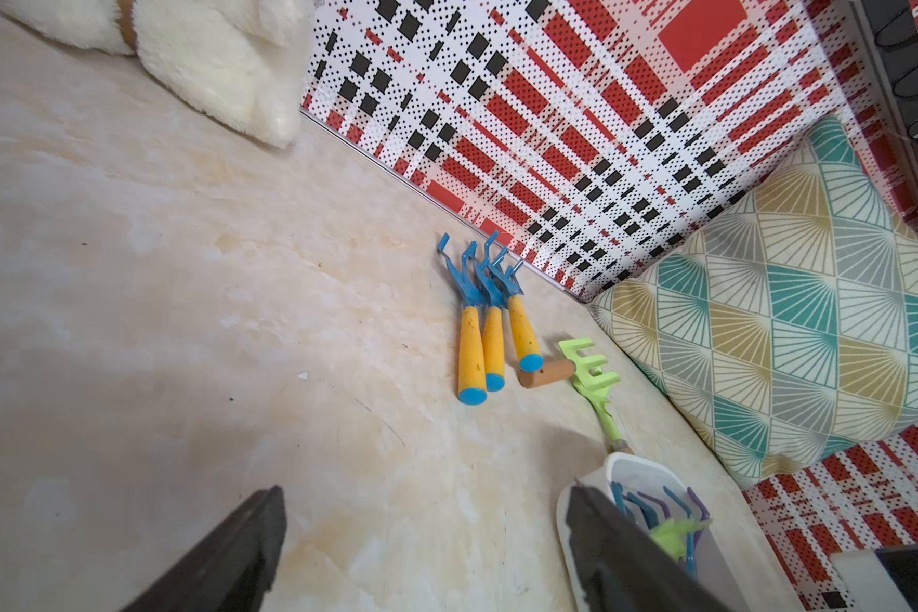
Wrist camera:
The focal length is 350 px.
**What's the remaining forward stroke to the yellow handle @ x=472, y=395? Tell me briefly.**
Roughly 181 millimetres.

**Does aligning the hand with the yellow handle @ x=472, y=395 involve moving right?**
Yes.

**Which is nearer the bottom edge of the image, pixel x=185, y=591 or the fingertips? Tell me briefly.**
Pixel x=185, y=591 is closer to the bottom edge than the fingertips.

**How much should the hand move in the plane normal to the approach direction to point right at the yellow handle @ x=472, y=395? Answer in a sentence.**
Move the gripper 43 millimetres to the right and 116 millimetres down.

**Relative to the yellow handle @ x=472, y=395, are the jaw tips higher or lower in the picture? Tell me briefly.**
In the picture, the jaw tips appear lower than the yellow handle @ x=472, y=395.

